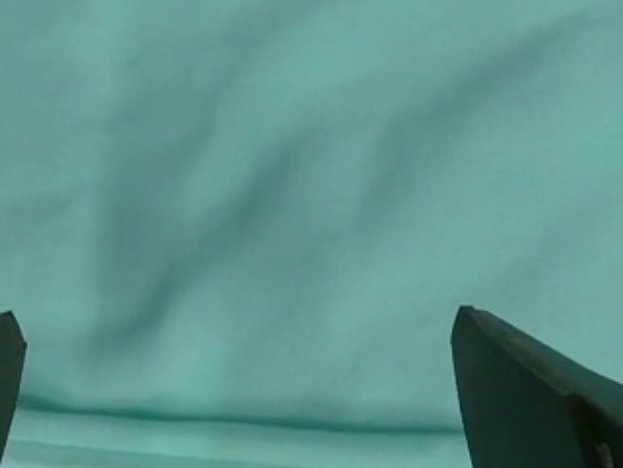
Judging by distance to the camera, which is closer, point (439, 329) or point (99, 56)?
point (99, 56)

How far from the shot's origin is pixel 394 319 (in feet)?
0.780

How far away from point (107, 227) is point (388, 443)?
0.109 metres

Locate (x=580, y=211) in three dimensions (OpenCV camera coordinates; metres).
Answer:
(0.081, -0.007, 0.241)

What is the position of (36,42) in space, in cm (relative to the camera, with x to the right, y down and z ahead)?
(-8.0, -5.6, 21.7)

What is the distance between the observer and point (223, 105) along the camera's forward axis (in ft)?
0.739

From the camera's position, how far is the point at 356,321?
0.236 metres

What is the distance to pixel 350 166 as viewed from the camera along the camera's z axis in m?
0.232

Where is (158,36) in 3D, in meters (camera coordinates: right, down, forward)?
(-0.045, -0.057, 0.221)

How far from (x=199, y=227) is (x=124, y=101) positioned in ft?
0.141

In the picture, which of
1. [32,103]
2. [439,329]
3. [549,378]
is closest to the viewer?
[549,378]

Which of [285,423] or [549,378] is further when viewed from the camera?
[285,423]

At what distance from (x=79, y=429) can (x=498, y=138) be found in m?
0.154

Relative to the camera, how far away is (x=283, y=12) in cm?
22.5

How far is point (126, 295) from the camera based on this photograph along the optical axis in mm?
227

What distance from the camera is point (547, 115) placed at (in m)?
0.237

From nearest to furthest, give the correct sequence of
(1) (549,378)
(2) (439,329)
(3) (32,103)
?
(1) (549,378)
(3) (32,103)
(2) (439,329)

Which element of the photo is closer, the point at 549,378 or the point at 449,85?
the point at 549,378

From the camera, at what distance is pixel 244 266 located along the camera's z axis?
231 millimetres

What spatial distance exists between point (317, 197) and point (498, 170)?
0.055m

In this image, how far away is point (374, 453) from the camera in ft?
0.791

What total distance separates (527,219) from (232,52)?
10.2cm
